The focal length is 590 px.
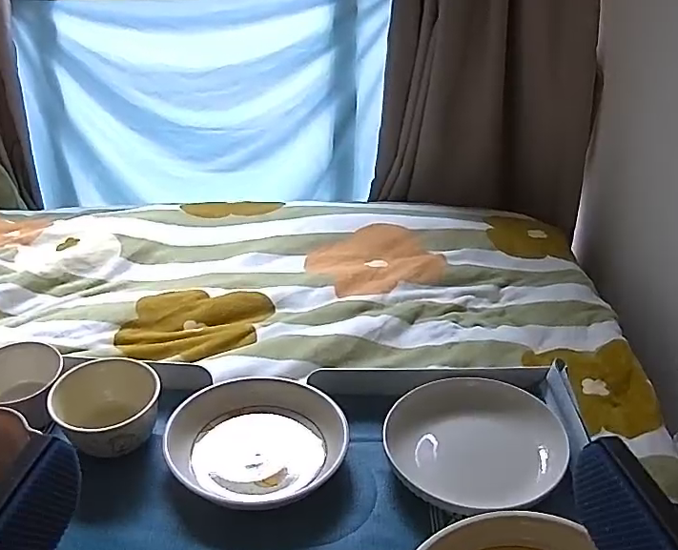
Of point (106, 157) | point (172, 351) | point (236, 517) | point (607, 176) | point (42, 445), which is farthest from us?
point (106, 157)

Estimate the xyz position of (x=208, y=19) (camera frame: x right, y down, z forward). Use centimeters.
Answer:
(-37.0, -73.0, 153.3)

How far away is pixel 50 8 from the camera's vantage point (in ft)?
4.858

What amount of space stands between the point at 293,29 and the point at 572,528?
1488mm

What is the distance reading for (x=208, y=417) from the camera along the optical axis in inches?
22.39

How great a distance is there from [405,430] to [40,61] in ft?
5.314

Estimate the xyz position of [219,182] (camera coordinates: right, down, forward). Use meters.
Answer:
(-0.360, -0.280, 1.738)

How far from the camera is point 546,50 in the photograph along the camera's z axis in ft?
4.433

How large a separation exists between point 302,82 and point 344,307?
82.5 cm

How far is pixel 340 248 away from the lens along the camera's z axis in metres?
1.283

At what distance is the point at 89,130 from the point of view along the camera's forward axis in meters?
1.666

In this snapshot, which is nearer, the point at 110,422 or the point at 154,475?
the point at 154,475

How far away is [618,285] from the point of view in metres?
1.270

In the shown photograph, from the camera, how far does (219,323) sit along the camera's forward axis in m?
1.061

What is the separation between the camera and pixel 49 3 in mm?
1473

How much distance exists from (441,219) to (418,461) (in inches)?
36.76

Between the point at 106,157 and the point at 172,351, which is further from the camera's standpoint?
the point at 106,157

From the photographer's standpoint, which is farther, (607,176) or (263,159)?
(263,159)

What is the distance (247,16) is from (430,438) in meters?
1.369

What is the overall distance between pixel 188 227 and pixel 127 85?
0.584 m

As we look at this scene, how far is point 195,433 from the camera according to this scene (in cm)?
55.0

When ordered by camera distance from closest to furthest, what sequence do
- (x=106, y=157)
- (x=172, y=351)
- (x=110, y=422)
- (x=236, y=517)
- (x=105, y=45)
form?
(x=236, y=517) < (x=110, y=422) < (x=172, y=351) < (x=105, y=45) < (x=106, y=157)

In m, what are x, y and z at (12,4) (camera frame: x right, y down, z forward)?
(-0.994, -0.833, 1.453)
